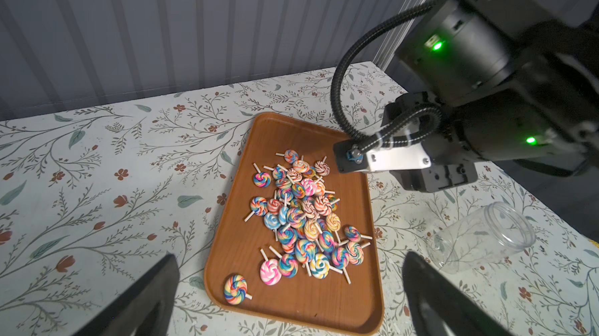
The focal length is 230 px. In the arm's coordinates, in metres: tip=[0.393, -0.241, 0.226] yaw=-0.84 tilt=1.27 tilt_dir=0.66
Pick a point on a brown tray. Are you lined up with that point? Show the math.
Brown tray: at (238, 214)
Where the gripper would land, going straight down: (243, 334)
Offset right in the image ≈ -0.024 m
Offset up in the image ≈ 0.121 m
Image right, in the arm's axes = (cos(yaw), sin(yaw)) = (cos(-0.84), sin(-0.84)) = (0.667, -0.745)
Image up, in the arm's axes = (-sin(yaw), cos(yaw)) = (0.745, 0.667)
Move = offset right * image right + offset up * image up = -0.024 * (0.667, -0.745) + 0.121 * (0.745, 0.667) = (0.074, 0.099) m
New position = tip + move = (0.393, -0.241) + (0.074, 0.099) = (0.467, -0.142) m
Distance to move = sqrt(0.074^2 + 0.099^2) = 0.124 m
Lined up (within 0.02 m)? 0.124 >= 0.02, so no
